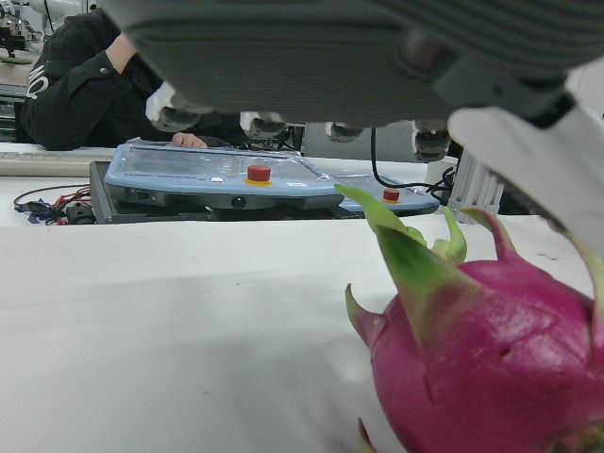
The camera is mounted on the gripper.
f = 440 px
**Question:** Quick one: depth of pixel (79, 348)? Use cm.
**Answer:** 23.9 centimeters.

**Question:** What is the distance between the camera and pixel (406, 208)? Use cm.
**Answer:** 76.3 centimeters.

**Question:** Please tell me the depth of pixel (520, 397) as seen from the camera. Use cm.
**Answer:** 13.8 centimeters.

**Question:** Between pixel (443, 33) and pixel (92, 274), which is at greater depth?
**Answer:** Pixel (92, 274).

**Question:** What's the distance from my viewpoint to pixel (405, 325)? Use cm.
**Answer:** 17.9 centimeters.

